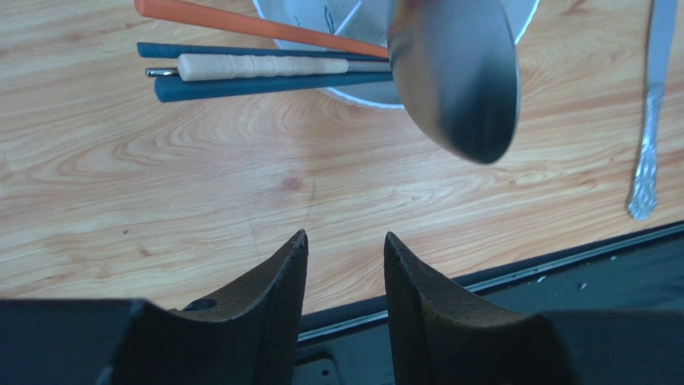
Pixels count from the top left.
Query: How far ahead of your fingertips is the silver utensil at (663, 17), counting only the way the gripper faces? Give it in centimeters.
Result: 20.9 cm
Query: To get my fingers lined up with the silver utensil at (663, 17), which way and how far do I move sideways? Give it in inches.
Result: right by 10.0 in
